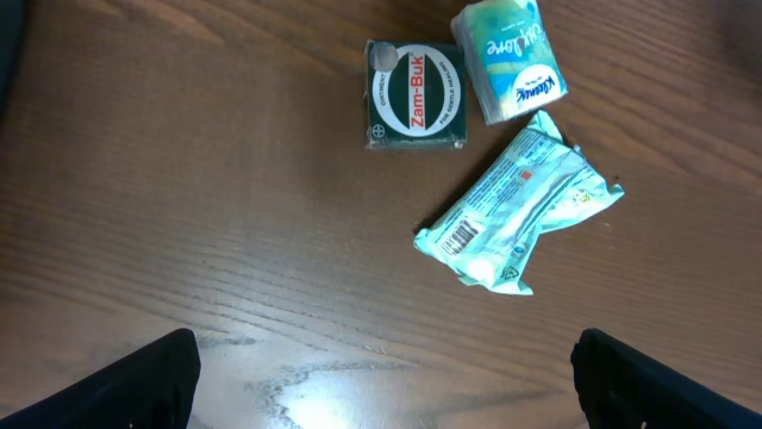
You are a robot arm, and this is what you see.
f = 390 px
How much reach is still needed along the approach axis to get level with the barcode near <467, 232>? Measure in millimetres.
144mm
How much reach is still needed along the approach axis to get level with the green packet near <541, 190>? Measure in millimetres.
153mm
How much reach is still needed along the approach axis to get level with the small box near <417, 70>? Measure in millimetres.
182mm
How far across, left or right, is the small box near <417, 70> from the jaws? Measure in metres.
right: 0.020m
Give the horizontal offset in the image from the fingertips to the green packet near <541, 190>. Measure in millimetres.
right: 98mm
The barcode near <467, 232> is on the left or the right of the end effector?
right
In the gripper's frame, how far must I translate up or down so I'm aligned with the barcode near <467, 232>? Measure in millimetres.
down: 45mm
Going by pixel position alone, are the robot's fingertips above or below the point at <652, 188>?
below
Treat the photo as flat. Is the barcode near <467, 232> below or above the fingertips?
above
